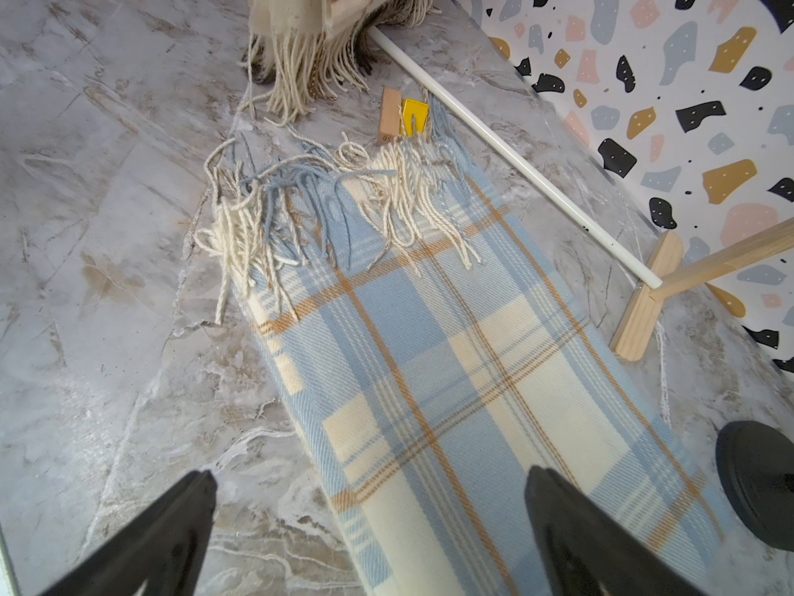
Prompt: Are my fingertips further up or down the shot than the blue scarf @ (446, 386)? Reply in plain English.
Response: In the shot, the fingertips appear further down.

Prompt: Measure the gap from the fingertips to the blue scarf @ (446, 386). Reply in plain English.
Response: Estimated at 21cm.

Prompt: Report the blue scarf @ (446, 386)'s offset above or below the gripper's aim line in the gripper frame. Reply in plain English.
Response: Shift 11cm down.

